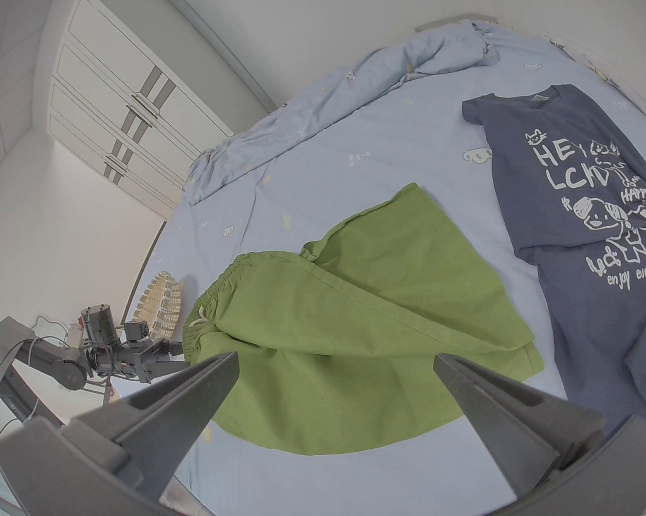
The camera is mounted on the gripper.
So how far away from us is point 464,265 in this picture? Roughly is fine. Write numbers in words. two hundred ten millimetres
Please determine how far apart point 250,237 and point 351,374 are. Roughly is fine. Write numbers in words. three hundred seventy-six millimetres
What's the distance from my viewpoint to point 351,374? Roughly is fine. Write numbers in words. two hundred twenty-four millimetres
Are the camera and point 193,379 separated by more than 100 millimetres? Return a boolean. false
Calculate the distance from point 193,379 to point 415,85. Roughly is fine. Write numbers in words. seven hundred seven millimetres
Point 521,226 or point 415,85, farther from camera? point 415,85
